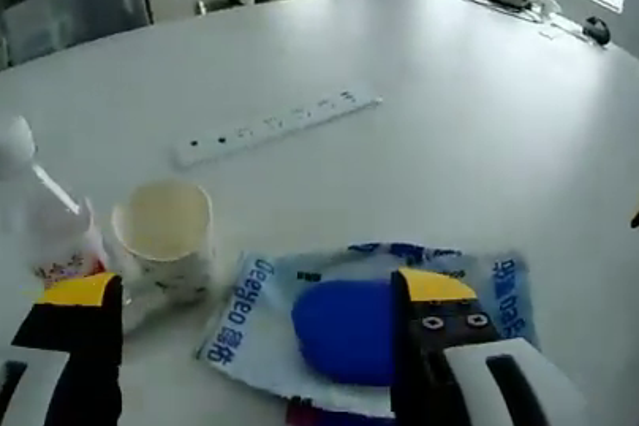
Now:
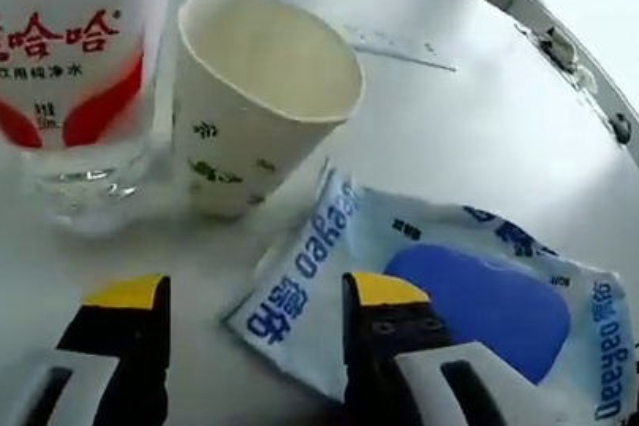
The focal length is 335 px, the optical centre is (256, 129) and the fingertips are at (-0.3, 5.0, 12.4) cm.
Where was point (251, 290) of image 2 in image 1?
[206, 338]
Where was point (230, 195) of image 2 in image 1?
[181, 292]
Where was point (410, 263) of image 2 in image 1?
[309, 301]
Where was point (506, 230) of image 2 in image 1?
[397, 249]
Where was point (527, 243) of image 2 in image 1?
[418, 252]
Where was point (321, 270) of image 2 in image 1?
[248, 318]
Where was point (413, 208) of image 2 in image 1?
[311, 260]
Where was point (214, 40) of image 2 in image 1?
[134, 228]
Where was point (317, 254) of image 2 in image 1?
[243, 309]
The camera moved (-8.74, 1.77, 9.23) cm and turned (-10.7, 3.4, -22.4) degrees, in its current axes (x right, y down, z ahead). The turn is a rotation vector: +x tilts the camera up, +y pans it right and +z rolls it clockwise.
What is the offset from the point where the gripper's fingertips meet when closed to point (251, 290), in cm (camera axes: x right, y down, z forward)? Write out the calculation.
In image 1: (206, 338)
Lens distortion: too large to triangulate
Estimated depth ≈ 12.1 cm
Right of the camera ≈ -0.2 cm
Down from the camera ≈ 6.3 cm
Offset = (right, down, depth) - fingertips = (-0.2, 6.3, 12.1) - (-0.3, 5.0, 12.4) = (0.1, 1.3, -0.3) cm
Between the fingers? maybe
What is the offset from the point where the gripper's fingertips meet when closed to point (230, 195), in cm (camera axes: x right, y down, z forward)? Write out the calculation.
In image 1: (181, 292)
Lens distortion: too large to triangulate
Estimated depth ≈ 13.1 cm
Right of the camera = (x - centre x) * depth / focal length = (230 - 256) * 13.1 / 335 = -1.0 cm
Down from the camera = (y - centre y) * depth / focal length = (195 - 129) * 13.1 / 335 = 2.6 cm
Offset = (right, down, depth) - fingertips = (-1.0, 2.6, 13.1) - (-0.3, 5.0, 12.4) = (-0.7, -2.4, 0.7) cm
Between the fingers? no
